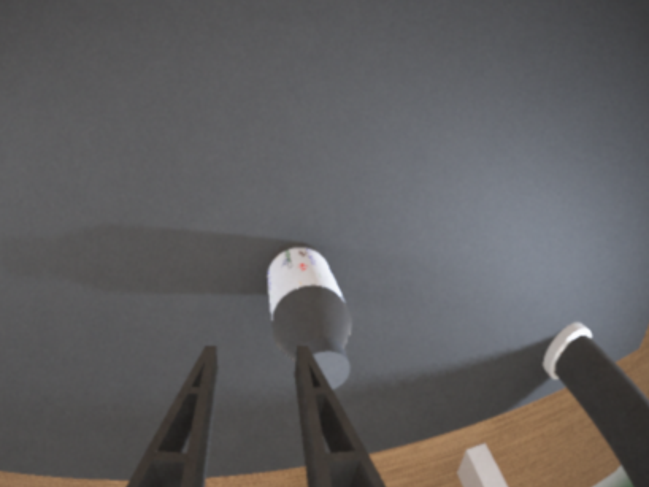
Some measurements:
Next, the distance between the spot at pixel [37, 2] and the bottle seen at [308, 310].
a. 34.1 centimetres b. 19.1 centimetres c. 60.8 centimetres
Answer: a.
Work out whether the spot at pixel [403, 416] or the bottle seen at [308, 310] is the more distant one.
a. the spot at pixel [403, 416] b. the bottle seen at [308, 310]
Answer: a.
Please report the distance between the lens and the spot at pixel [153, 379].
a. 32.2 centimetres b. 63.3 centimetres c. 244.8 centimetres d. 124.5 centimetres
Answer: a.
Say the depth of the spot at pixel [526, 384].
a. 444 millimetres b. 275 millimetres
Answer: a.
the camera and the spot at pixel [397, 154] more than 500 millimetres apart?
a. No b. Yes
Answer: a.
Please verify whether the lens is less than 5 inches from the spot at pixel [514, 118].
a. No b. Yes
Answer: a.
